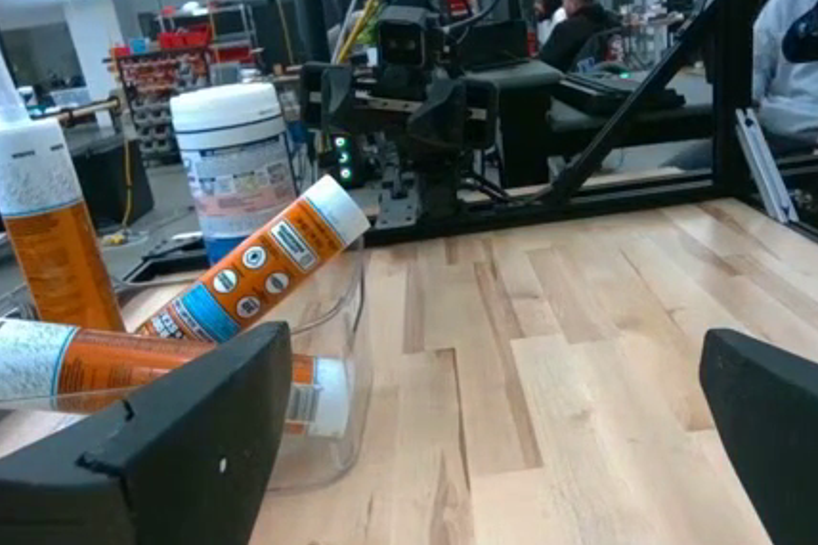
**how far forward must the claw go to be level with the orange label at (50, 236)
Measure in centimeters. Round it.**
Approximately 27 cm.

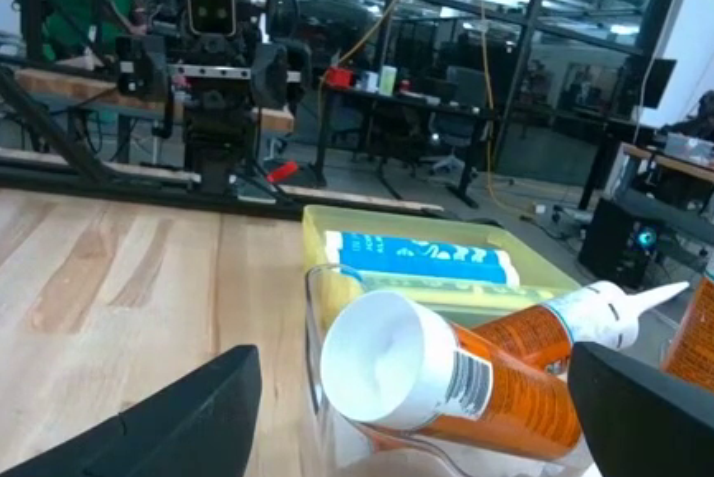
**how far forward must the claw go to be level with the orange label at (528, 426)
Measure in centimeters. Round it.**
Approximately 10 cm.

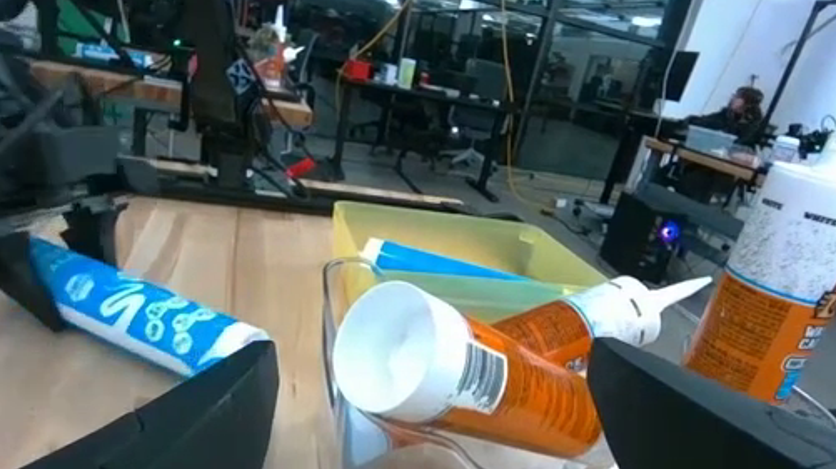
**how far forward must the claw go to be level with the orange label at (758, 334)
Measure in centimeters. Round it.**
Approximately 13 cm.

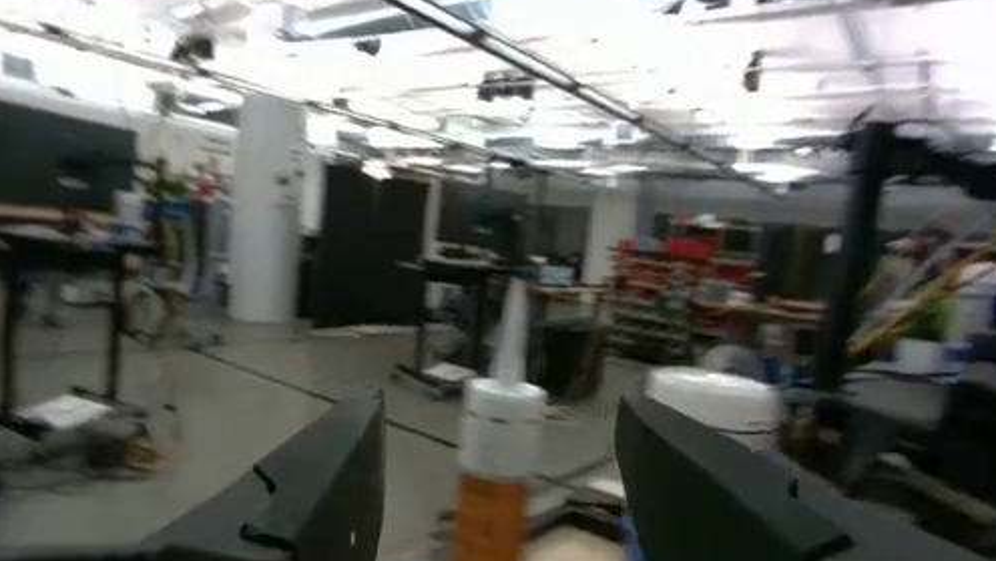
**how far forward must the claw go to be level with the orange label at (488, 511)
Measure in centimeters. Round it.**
Approximately 25 cm.

